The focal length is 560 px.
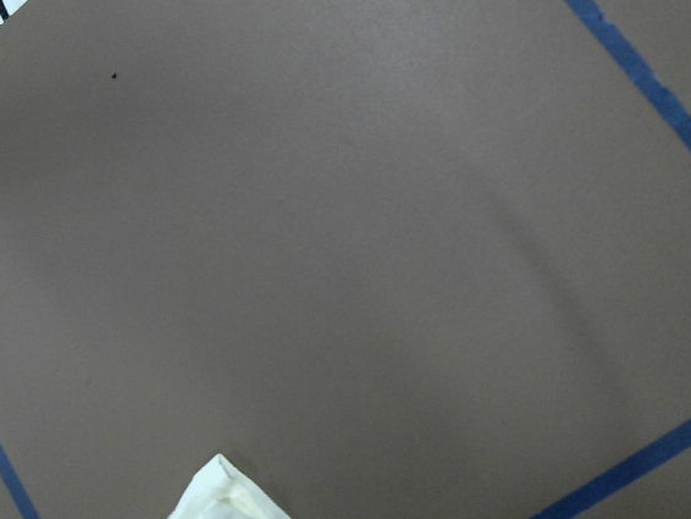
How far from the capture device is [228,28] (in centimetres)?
31.4

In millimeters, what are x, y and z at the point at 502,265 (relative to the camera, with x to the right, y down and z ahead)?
(77, 3, 280)

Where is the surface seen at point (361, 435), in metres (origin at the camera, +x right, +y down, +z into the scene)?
(0.008, 0.089, 0.289)

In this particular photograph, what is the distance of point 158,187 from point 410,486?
0.210 metres

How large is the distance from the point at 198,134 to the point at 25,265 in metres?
0.131

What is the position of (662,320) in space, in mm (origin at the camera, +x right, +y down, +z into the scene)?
(148, 28, 266)

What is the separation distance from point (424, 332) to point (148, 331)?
152 mm

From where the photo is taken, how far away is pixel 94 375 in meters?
0.318

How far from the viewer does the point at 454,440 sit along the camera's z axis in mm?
280

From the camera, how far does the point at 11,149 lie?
0.337 metres

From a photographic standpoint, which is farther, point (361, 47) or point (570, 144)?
point (361, 47)

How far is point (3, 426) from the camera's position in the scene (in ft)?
1.075

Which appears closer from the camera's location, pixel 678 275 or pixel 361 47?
pixel 678 275

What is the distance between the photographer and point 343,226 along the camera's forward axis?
29.6cm

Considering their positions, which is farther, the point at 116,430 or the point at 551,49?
the point at 116,430

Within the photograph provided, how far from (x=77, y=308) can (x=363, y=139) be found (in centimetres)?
18.9

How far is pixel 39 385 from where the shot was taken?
324 millimetres

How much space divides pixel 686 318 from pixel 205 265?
24.0 cm

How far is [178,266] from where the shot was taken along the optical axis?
313 millimetres

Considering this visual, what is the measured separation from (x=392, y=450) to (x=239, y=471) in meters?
0.082

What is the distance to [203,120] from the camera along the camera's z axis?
0.314 metres
